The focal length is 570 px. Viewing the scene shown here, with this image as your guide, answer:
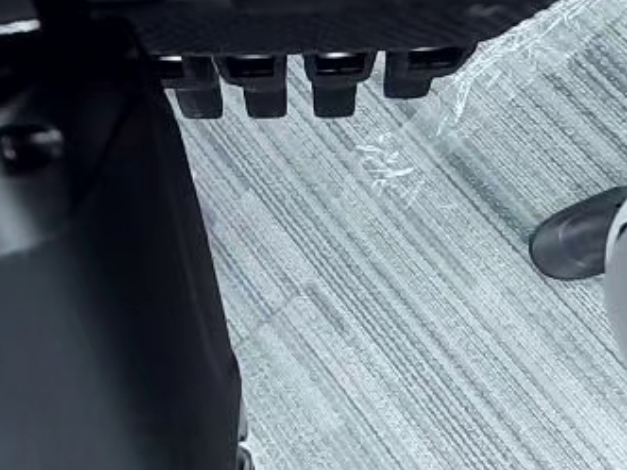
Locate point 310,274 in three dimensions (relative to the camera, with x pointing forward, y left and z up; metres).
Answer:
(0.668, 0.004, -0.046)

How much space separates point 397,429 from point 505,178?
29.4 centimetres

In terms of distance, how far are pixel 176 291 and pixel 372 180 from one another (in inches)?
23.04

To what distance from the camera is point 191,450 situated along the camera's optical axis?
0.068m

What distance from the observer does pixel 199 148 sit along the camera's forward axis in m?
0.708

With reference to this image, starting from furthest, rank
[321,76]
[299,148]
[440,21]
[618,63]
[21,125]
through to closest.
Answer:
[299,148]
[618,63]
[321,76]
[440,21]
[21,125]

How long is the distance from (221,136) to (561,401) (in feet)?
1.540

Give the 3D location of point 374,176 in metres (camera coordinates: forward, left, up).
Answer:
(0.639, -0.068, 0.066)

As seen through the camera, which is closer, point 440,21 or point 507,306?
point 440,21

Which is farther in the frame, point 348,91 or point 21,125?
point 348,91

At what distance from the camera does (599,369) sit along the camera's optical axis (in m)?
0.577

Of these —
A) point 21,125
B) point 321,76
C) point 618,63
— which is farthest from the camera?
point 618,63

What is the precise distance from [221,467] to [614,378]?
589 millimetres

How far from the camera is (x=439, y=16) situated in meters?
0.066

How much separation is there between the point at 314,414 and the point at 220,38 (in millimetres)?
650

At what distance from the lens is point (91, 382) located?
0.056 metres

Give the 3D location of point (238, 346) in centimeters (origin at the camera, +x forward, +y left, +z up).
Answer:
(70.2, 9.3, -13.7)

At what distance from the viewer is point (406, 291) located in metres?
0.633

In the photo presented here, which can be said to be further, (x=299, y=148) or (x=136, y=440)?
(x=299, y=148)

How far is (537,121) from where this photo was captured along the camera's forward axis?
0.582m

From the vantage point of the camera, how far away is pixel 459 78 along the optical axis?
0.605m

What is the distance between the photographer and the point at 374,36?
0.072 m

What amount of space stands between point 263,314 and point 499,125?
340mm
